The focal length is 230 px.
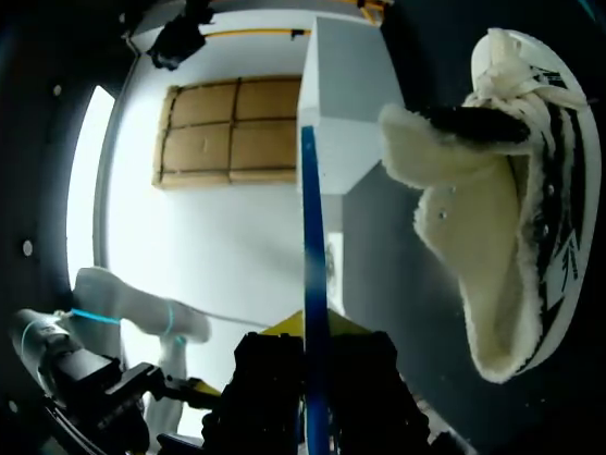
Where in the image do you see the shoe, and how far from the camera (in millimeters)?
(491, 245), 118 millimeters

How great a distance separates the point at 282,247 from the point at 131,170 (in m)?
1.39

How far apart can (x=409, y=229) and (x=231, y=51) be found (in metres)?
2.00

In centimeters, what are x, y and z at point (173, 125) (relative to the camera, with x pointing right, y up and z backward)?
(-94.4, 73.0, -136.0)

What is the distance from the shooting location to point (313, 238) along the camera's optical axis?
9.8cm

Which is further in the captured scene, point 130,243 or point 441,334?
point 130,243

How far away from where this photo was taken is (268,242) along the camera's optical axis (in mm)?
1495

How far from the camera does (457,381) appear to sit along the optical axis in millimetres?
175

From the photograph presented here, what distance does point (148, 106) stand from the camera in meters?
1.46

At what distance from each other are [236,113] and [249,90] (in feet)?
0.68

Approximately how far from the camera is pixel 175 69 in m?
1.13

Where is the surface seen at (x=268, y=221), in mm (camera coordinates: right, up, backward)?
(-228, 40, -1499)

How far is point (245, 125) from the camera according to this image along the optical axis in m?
1.39

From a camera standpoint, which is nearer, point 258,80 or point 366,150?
point 366,150

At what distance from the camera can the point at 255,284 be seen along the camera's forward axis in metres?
1.48

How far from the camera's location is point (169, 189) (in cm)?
145.5

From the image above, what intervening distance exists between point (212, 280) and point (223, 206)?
50.4 centimetres

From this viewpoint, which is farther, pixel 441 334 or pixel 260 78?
pixel 260 78
